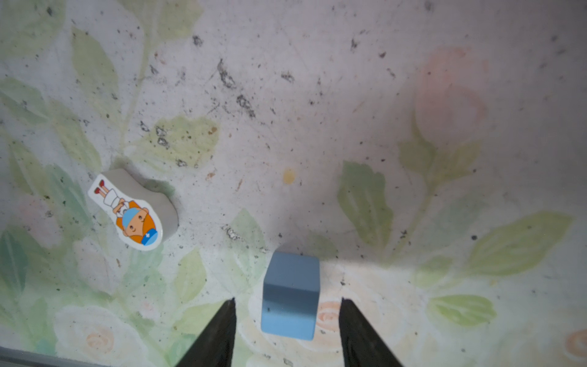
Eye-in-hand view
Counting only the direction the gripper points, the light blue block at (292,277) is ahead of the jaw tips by 1.9 cm.
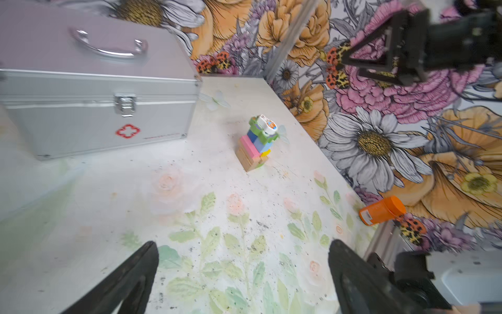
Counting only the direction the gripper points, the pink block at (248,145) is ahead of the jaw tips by 33.8 cm.
